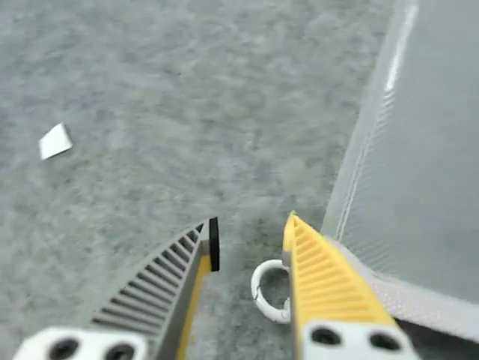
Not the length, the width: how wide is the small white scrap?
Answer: Probably around 1.4 cm.
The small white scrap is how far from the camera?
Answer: About 15.5 cm from the camera.
